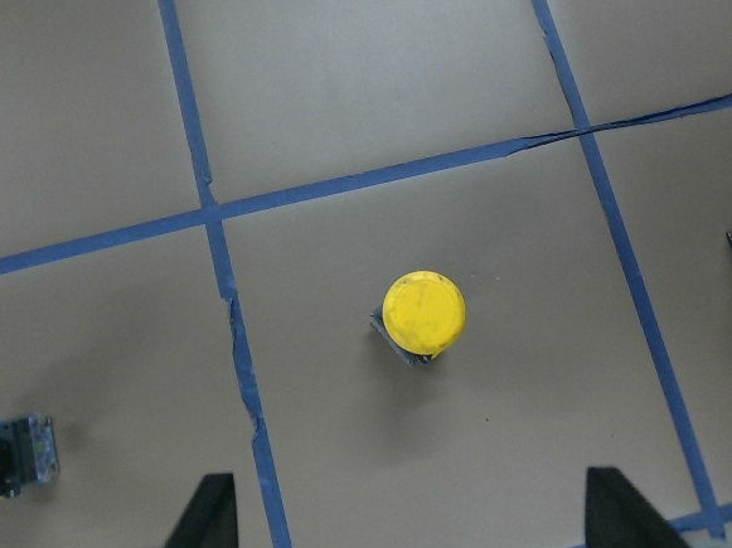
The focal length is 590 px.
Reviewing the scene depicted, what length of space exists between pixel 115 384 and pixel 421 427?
175 millimetres

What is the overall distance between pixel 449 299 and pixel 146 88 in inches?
9.34

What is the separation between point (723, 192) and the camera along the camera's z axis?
366 millimetres

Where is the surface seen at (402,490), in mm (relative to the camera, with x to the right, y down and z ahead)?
(20, 121, 326)

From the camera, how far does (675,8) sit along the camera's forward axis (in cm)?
39.1

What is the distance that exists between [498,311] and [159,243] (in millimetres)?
205

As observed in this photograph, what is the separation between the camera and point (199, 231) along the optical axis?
348 mm

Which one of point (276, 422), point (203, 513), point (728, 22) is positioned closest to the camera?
point (203, 513)

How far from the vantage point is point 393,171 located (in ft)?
1.182

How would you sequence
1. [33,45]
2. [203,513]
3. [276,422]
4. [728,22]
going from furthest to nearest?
1. [728,22]
2. [33,45]
3. [276,422]
4. [203,513]

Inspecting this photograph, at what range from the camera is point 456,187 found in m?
0.360

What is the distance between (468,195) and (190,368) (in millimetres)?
194

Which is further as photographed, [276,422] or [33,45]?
[33,45]

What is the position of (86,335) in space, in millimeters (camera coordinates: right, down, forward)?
(-160, 35, 334)

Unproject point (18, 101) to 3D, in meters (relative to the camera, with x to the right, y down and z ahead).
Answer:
(-0.214, -0.106, 0.358)

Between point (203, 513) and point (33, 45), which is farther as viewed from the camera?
point (33, 45)

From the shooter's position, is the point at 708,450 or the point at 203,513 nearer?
the point at 203,513

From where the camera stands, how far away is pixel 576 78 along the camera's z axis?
1.238ft

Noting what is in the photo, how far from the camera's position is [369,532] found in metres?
0.322

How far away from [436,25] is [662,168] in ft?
0.557

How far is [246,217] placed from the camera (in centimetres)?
35.1

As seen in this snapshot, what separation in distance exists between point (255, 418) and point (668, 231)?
0.894 feet

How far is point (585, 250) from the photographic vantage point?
0.356m
